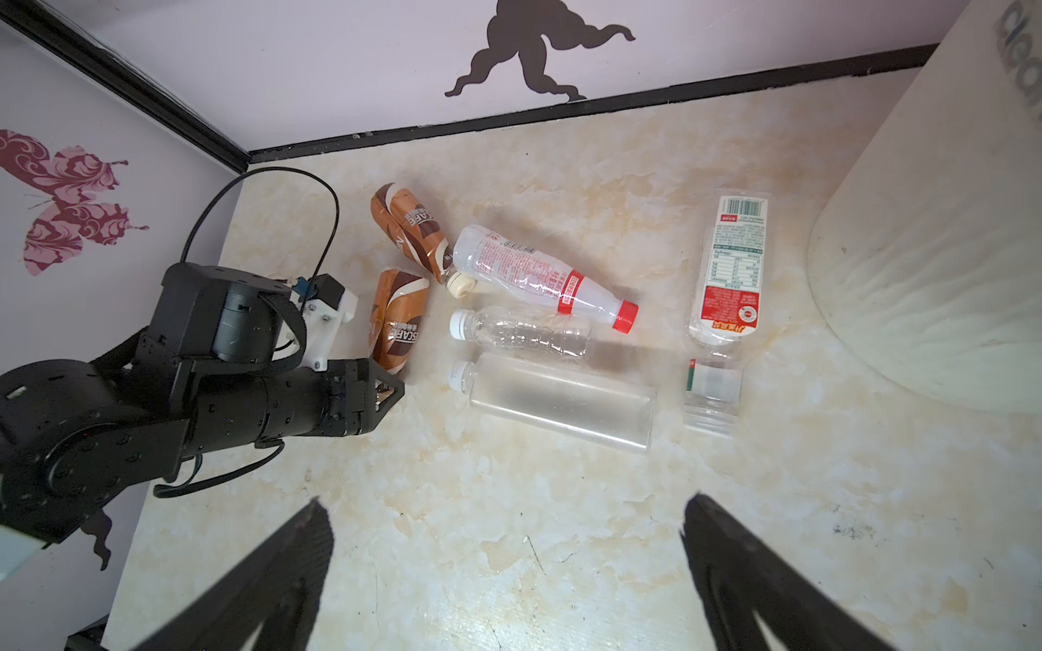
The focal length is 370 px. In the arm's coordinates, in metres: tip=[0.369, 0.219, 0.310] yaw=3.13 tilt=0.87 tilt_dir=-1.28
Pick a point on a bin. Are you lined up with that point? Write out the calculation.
Bin: at (929, 254)
Where the gripper would land if it went straight down: (602, 466)
Offset right in the picture ≈ 0.203 m
Offset up in the picture ≈ 0.109 m
Picture right, in the arm's axes = (cos(yaw), sin(yaw)) = (cos(3.13), sin(3.13)) = (-1.000, 0.012)
Picture up, in the arm's axes = (-sin(yaw), cos(yaw)) = (-0.012, -1.000)
Move = offset right · picture right + offset up · picture up = 0.203 · (-1.000, 0.012) + 0.109 · (-0.012, -1.000) = (-0.204, -0.107) m
New position = tip + move = (0.369, 0.219) + (-0.204, -0.107) = (0.165, 0.112) m
Distance to move = √((-0.204)² + (-0.107)²) = 0.230 m
Lined up (within 0.02 m)? 0.230 ≥ 0.02, so no
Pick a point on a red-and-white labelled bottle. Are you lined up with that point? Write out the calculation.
Red-and-white labelled bottle: at (733, 265)
Where the gripper would land if it went straight down: (602, 466)
Offset right in the picture ≈ 0.130 m
Offset up in the picture ≈ 0.153 m
Picture right, in the arm's axes = (cos(yaw), sin(yaw)) = (cos(3.13), sin(3.13)) = (-1.000, 0.012)
Picture up, in the arm's axes = (-sin(yaw), cos(yaw)) = (-0.012, -1.000)
Move = offset right · picture right + offset up · picture up = 0.130 · (-1.000, 0.012) + 0.153 · (-0.012, -1.000) = (-0.132, -0.151) m
New position = tip + move = (0.369, 0.219) + (-0.132, -0.151) = (0.237, 0.068) m
Distance to move = √((-0.132)² + (-0.151)²) = 0.201 m
Lined up (within 0.02 m)? 0.201 ≥ 0.02, so no
